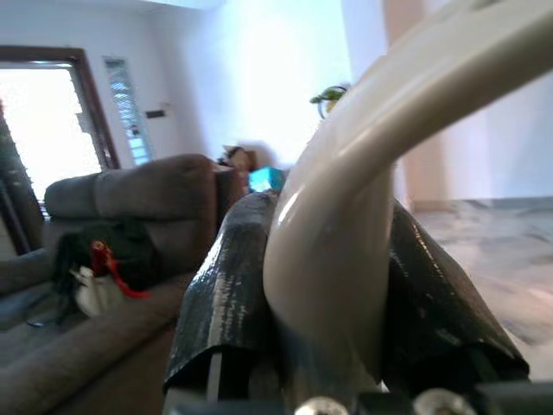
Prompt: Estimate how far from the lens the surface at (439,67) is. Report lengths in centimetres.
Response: 5.5cm.

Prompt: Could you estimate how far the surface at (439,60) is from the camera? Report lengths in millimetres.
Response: 55mm.

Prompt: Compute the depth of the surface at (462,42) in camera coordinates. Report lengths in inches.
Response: 2.1in.

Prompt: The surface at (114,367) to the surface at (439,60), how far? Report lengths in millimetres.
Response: 977mm.

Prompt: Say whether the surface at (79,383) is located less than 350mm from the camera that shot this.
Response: No.

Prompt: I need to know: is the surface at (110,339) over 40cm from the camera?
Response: Yes.

